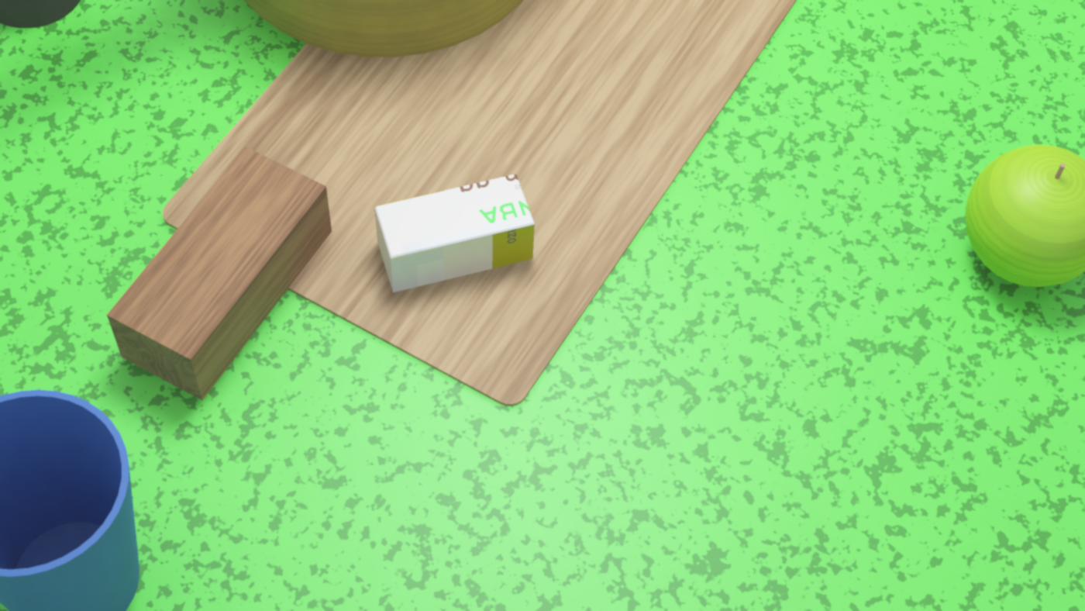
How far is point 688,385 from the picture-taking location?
86.7 centimetres

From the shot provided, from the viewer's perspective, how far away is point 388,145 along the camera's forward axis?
0.937 metres

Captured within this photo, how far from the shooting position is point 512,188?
0.883 metres

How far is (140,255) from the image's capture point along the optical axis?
0.897 meters

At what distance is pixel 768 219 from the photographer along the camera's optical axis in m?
0.922

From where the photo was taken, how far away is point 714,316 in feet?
2.917

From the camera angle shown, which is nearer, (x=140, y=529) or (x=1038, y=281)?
(x=140, y=529)

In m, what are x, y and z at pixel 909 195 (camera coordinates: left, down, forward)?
(-0.198, -0.059, 0.933)

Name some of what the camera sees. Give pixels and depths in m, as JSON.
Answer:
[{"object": "block", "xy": [222, 273], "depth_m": 0.842}]

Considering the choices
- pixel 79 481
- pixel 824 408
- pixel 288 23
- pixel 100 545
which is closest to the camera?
pixel 100 545

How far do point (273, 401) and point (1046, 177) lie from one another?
400mm

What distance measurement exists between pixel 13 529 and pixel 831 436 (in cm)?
39.2

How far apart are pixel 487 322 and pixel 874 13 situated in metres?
0.308

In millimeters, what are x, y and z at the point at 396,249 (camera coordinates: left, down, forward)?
(73, -28, 861)

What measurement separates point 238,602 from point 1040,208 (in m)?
0.433

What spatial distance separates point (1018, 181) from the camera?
0.861 meters

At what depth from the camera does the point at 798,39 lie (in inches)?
38.92
